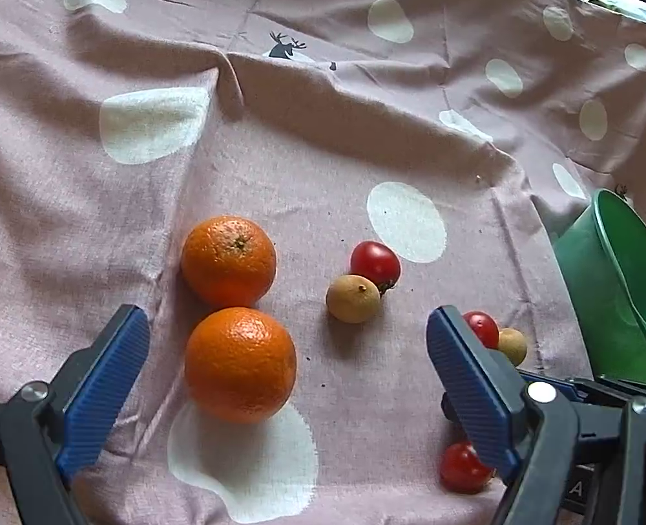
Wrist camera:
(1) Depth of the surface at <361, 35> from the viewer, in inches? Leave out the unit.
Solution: 15.7
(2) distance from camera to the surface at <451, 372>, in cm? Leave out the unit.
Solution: 10.2
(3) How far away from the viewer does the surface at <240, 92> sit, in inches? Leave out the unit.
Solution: 9.9
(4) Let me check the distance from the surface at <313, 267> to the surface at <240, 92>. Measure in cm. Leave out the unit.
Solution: 13.3
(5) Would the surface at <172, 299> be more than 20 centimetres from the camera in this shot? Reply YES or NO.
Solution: NO
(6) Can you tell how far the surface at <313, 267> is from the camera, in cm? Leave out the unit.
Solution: 22.5
